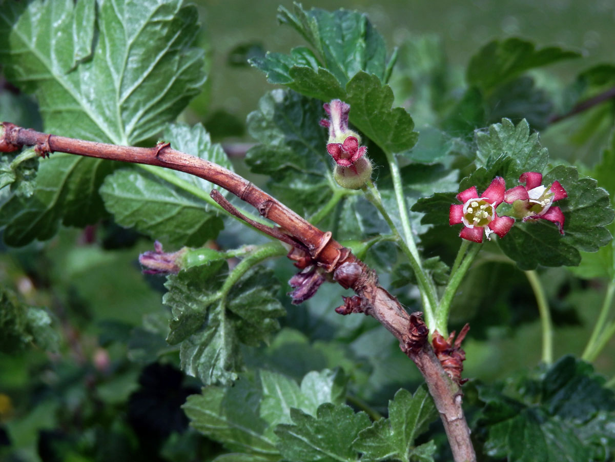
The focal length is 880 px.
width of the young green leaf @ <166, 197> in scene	2.1 cm
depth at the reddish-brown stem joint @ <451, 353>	12.4 cm
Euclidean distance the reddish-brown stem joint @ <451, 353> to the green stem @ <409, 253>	1.5 cm
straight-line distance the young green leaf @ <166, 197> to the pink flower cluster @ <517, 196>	6.1 cm
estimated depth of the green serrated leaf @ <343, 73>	14.1 cm
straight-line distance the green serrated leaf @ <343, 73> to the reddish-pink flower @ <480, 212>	3.5 cm
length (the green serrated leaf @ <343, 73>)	2.9 cm
